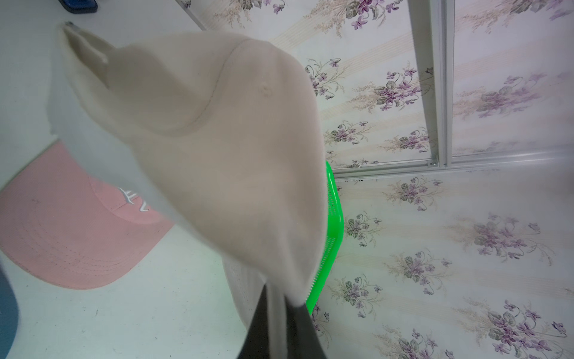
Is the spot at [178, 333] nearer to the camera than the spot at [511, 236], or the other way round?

The spot at [178, 333]

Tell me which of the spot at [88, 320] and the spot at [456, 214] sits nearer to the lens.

The spot at [88, 320]

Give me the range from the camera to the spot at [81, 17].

26.2 cm

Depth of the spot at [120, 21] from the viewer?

29.6 cm

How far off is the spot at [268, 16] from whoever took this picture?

39.7 cm

